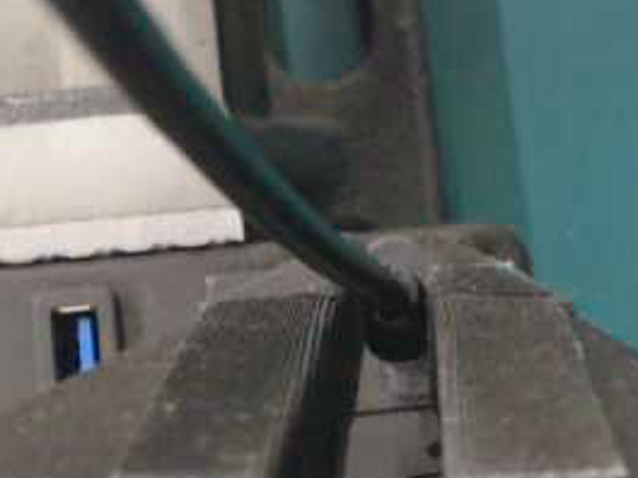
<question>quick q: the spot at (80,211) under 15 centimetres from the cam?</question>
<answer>No</answer>
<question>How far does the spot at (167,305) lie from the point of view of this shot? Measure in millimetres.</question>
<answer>In camera coordinates, the spot at (167,305) has a depth of 192 millimetres.</answer>
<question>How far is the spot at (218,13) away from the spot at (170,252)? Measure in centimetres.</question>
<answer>The spot at (218,13) and the spot at (170,252) sit about 4.9 centimetres from each other.</answer>
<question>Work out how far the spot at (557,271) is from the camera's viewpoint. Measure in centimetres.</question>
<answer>The depth of the spot at (557,271) is 25.1 centimetres.</answer>
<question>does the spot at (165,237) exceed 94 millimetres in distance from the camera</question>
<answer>Yes</answer>
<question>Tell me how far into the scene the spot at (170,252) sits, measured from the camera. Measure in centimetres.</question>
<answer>The z-distance from the camera to the spot at (170,252) is 19.4 centimetres.</answer>
